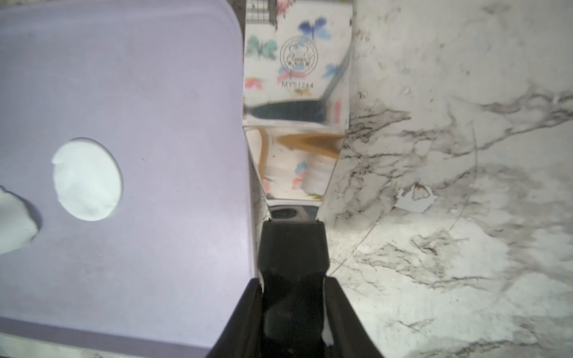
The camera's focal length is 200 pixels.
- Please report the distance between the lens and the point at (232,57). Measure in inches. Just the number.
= 5.3
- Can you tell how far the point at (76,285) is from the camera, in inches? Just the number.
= 7.5
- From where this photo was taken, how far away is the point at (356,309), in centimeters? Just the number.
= 15.8
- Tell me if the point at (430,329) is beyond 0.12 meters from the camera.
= yes
